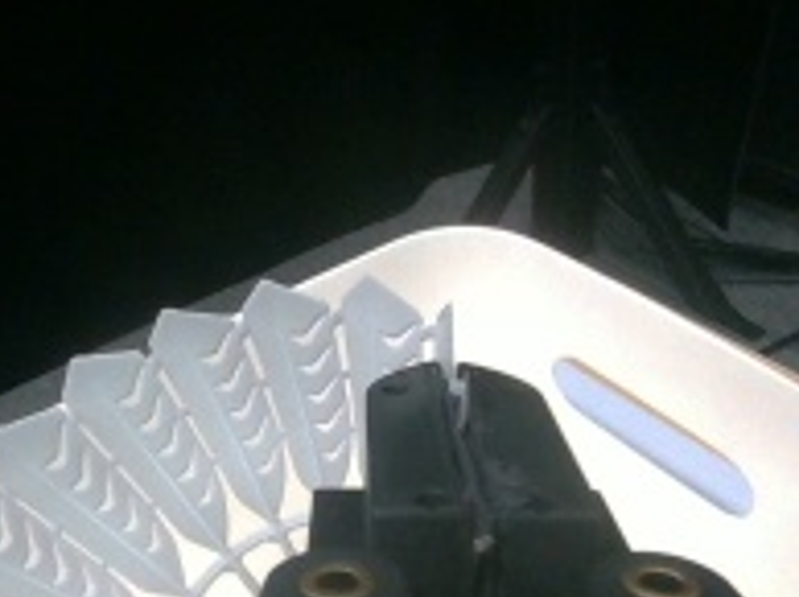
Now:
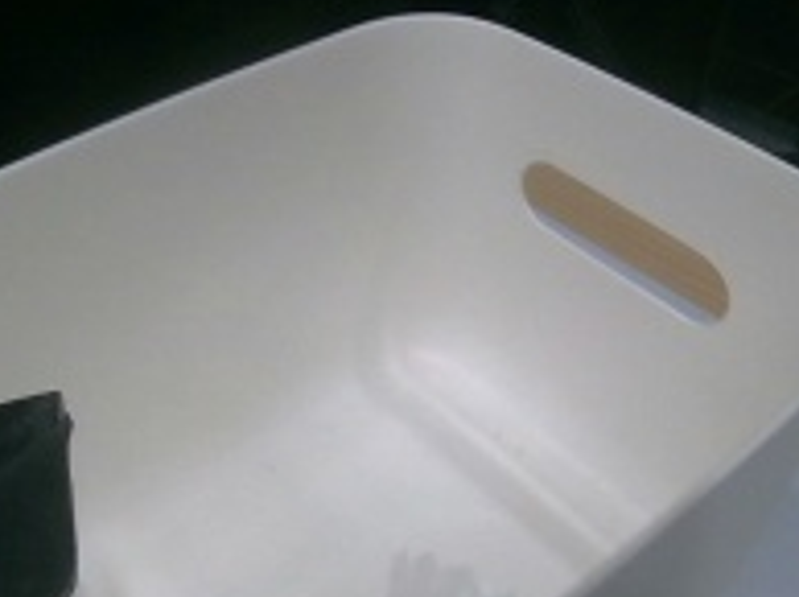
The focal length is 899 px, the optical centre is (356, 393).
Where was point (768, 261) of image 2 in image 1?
[790, 470]
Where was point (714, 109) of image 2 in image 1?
[743, 212]
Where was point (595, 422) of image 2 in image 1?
hidden
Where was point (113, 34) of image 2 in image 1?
[160, 166]
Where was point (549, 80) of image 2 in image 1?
[576, 289]
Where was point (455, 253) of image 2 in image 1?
hidden
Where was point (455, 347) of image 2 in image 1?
hidden
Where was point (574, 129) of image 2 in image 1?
[601, 334]
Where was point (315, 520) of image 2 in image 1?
out of view
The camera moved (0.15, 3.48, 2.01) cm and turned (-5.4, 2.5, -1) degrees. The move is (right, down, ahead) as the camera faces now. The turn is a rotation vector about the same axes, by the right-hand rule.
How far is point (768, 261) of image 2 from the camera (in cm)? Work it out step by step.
Same point in image 1: (790, 470)
Lens distortion: small
With the camera's turn undone = (790, 470) rotated by (5.4, -2.5, 1) degrees = (740, 391)
Shift in y = 391 - 261 = 130 px
Pixels from centre = 391 - 393 = -2 px
Depth = (focal length × move down - pixels from centre × move ahead) / shift = (899 × 3.48 - (-2) × 2.01) / 130 = (3128.52 - (-4.02)) / 130 = 3132.54 / 130 = 24.1 cm
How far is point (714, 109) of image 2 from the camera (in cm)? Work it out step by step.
Same point in image 1: (743, 212)
Lens distortion: small
With the camera's turn undone = (743, 212) rotated by (5.4, -2.5, 1) degrees = (710, 133)
Shift in y = 133 - 109 = 24 px
Pixels from centre = 133 - 393 = -260 px
Depth = (focal length × move down - pixels from centre × move ahead) / shift = (899 × 3.48 - (-260) × 2.01) / 24 = (3128.52 - (-522.6)) / 24 = 3651.12 / 24 = 152.1 cm
